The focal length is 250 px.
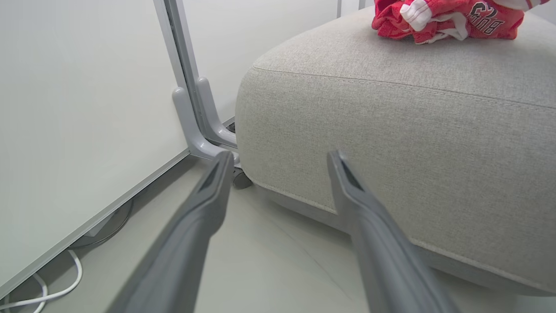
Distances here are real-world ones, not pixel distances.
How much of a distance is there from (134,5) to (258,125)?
344 millimetres

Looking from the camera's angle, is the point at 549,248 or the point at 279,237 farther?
the point at 279,237

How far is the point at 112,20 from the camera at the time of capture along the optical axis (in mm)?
431

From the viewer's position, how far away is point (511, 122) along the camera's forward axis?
8.98 inches

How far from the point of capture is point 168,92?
57.7 cm

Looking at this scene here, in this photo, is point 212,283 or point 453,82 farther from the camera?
point 212,283

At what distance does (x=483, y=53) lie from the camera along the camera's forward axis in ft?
0.890

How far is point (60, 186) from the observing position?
0.438 m

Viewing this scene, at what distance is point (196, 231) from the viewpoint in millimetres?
76

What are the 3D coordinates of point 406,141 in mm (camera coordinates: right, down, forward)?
(150, -17, 283)

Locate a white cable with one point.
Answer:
(41, 300)

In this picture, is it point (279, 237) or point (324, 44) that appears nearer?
point (324, 44)

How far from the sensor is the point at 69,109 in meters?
0.417

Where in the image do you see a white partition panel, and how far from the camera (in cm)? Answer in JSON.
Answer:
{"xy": [65, 91], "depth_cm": 40.4}

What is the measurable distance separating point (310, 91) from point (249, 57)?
53.7 centimetres

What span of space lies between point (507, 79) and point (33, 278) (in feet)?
2.683

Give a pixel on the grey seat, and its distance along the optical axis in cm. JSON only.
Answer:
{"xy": [418, 132], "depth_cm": 27.3}

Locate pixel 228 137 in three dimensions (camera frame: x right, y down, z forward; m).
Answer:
(-0.142, -0.057, 0.724)

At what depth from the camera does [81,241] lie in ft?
1.768

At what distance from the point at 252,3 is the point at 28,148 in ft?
2.148
